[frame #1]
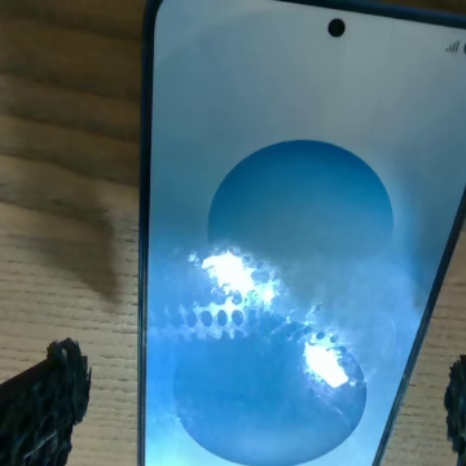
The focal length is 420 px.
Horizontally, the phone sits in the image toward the right.
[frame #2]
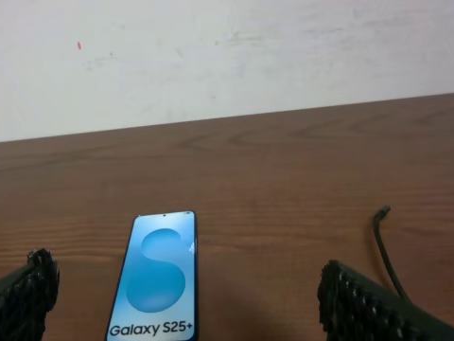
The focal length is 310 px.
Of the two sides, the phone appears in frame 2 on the left.
